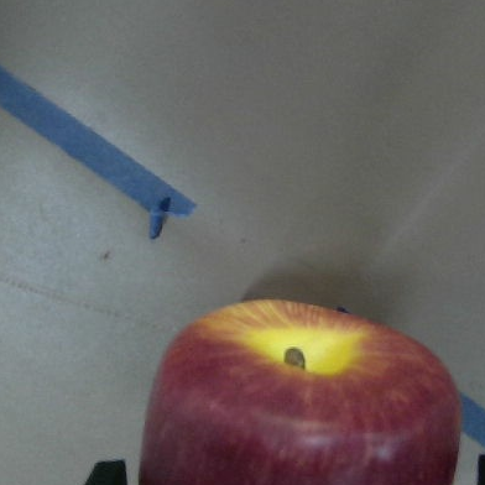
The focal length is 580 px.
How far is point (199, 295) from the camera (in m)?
0.172
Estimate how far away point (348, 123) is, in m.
0.155
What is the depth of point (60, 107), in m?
0.163
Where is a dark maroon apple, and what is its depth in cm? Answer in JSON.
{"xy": [301, 431], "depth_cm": 10.5}
